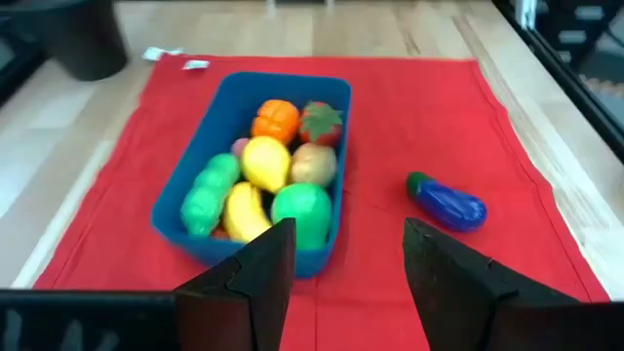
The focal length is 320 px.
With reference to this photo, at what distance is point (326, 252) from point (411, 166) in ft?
0.524

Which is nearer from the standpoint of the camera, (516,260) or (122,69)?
(516,260)

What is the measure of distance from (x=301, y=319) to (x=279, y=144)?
0.144 metres

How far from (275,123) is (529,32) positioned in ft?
1.529

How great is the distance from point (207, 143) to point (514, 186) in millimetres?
291

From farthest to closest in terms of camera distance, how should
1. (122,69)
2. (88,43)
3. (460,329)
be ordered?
(122,69), (88,43), (460,329)

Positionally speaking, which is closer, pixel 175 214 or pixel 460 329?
pixel 460 329

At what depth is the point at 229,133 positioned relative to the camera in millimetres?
315

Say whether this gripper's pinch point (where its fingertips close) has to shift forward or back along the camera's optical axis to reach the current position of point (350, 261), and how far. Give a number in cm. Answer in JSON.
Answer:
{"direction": "forward", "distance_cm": 14.5}

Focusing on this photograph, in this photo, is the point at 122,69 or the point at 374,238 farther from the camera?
the point at 122,69

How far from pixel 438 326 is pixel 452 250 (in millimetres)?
19

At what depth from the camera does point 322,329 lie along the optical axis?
0.735 feet

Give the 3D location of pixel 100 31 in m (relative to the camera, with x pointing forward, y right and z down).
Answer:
(0.385, -0.264, -0.182)

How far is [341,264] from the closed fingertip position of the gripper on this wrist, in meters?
0.153

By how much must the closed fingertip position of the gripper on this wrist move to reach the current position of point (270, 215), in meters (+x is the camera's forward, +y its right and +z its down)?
(0.151, -0.047, 0.011)

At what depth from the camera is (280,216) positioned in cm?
23.9

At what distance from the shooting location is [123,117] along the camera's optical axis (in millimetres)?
371

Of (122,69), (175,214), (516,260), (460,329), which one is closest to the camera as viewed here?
(460,329)

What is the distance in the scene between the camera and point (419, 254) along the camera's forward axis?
0.086 metres

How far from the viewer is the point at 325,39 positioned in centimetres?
48.6

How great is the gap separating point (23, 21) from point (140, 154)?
20.2 centimetres

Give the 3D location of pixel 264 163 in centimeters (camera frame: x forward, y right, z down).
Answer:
(26.7, -4.3, -1.3)

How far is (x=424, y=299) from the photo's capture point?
83 millimetres

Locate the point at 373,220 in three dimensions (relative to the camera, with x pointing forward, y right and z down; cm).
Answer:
(27.9, 5.2, 3.7)

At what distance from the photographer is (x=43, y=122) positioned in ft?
1.200

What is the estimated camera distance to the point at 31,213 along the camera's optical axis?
0.940ft

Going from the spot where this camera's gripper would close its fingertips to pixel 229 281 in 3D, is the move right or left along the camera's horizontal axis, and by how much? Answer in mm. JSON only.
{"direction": "left", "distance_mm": 27}
